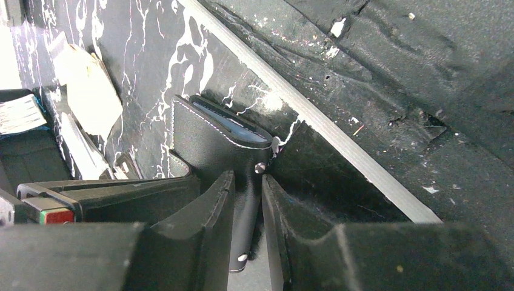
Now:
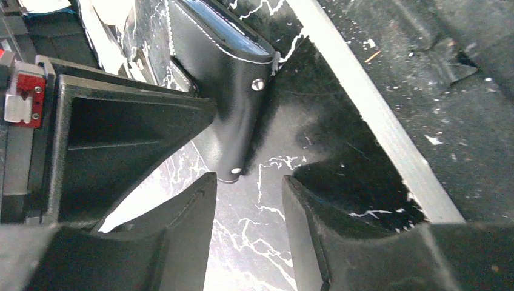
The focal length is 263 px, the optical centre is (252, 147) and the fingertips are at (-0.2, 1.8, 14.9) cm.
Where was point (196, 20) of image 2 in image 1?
[204, 116]
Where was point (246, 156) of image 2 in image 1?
[252, 240]
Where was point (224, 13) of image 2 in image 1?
[222, 111]
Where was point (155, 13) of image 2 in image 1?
[145, 119]
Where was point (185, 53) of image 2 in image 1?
[187, 146]
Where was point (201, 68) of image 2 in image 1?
[203, 157]
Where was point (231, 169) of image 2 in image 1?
[238, 256]
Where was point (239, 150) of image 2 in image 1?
[245, 229]
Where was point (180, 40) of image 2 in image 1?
[183, 134]
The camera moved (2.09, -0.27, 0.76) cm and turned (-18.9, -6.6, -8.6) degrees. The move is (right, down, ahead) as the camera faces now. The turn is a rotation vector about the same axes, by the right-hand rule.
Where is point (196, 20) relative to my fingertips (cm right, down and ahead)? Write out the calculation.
Match in image 1: (204, 116)
Lens distortion: small
Corrected for the turn = (204, 116) rotated by (18.9, 6.6, 8.6) degrees = (244, 17)
Disparity in x = 244 - 196 = 48 px
Pixels from centre = 244 - 252 = -8 px
Depth = (focal length * move right - pixels from centre * move ahead) / disparity = (263 * 2.09 - (-8) * 0.76) / 48 = (549.67 - (-6.08)) / 48 = 555.75 / 48 = 11.6 cm
Right of the camera = (x - centre x) * depth / focal length = (196 - 252) * 11.6 / 263 = -2.5 cm
Down from the camera = (y - centre y) * depth / focal length = (20 - 147) * 11.6 / 263 = -5.6 cm
Offset = (right, down, depth) - fingertips = (-2.5, -5.6, 11.6) - (-0.2, 1.8, 14.9) = (-2.3, -7.4, -3.3) cm
Between the fingers? no
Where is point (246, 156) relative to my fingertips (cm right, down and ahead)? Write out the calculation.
Match in image 1: (252, 240)
Lens distortion: small
Corrected for the turn = (252, 240) rotated by (18.9, 6.6, 8.6) degrees = (275, 151)
Disparity in x = 275 - 246 = 29 px
Pixels from centre = 275 - 252 = 23 px
Depth = (focal length * move right - pixels from centre * move ahead) / disparity = (263 * 2.09 - 23 * 0.76) / 29 = (549.67 - 17.48) / 29 = 532.19 / 29 = 18.4 cm
Right of the camera = (x - centre x) * depth / focal length = (246 - 252) * 18.4 / 263 = -0.4 cm
Down from the camera = (y - centre y) * depth / focal length = (156 - 147) * 18.4 / 263 = 0.6 cm
Offset = (right, down, depth) - fingertips = (-0.4, 0.6, 18.4) - (-0.2, 1.8, 14.9) = (-0.2, -1.2, 3.5) cm
Between the fingers? no
